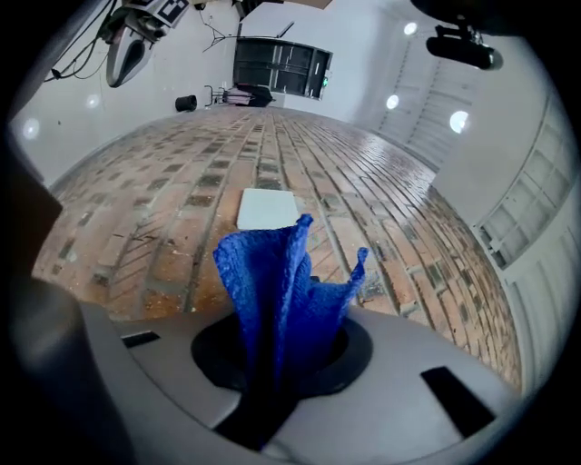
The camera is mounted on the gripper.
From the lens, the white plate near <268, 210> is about 8.1 in away.
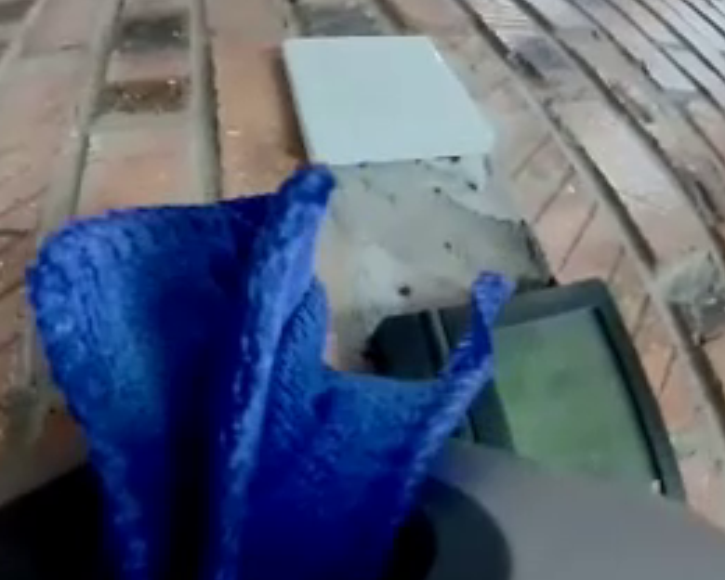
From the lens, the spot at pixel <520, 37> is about 10.1 in away.
